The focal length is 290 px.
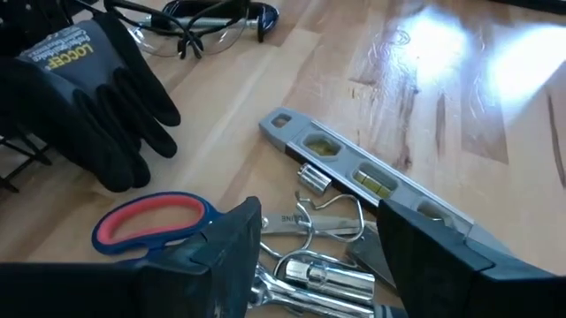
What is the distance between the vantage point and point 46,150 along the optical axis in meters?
0.225

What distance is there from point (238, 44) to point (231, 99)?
0.323 feet

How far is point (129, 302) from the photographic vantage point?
3.7cm

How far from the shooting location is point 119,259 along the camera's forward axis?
0.193 m

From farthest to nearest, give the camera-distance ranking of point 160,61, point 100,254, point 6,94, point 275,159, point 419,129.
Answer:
point 160,61
point 419,129
point 275,159
point 100,254
point 6,94

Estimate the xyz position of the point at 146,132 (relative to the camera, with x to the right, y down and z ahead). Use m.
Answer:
(-0.106, -0.023, 0.217)

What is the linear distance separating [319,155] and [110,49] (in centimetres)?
17.7

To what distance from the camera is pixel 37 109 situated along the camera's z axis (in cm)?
16.8

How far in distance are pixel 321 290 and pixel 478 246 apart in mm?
128

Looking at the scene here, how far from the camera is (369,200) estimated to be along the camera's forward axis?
221 mm

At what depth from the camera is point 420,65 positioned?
351mm

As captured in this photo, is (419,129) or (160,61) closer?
(419,129)

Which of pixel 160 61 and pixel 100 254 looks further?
pixel 160 61

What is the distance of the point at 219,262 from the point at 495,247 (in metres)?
0.231

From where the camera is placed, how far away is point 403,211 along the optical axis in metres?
0.090

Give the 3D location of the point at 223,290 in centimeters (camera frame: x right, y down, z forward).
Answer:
(-1.5, 3.1, 6.8)

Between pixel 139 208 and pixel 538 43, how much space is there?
0.538 metres

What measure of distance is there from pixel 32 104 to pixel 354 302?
22.6 centimetres

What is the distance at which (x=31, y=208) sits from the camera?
0.697 ft

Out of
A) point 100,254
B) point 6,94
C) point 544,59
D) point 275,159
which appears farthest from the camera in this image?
point 544,59

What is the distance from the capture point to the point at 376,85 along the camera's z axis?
0.323 metres

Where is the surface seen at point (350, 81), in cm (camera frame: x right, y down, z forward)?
(7.4, -9.1, 32.5)

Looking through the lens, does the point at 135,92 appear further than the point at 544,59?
No
